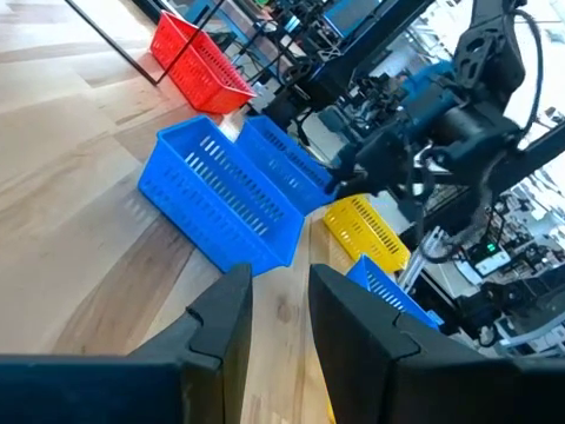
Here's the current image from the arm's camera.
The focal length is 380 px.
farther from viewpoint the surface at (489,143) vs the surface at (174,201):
the surface at (489,143)
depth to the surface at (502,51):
42.1 cm
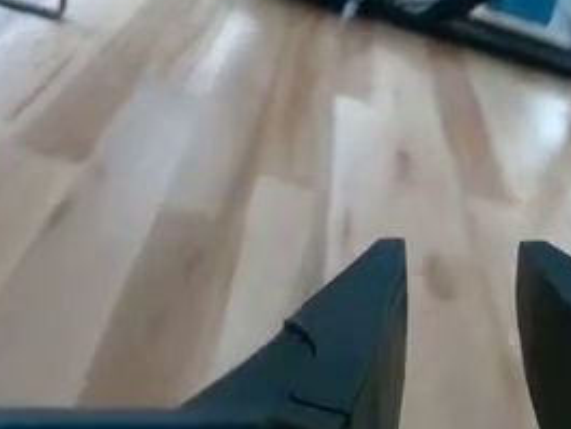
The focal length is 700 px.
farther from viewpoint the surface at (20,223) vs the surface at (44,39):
the surface at (44,39)
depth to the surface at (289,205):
40.8 cm
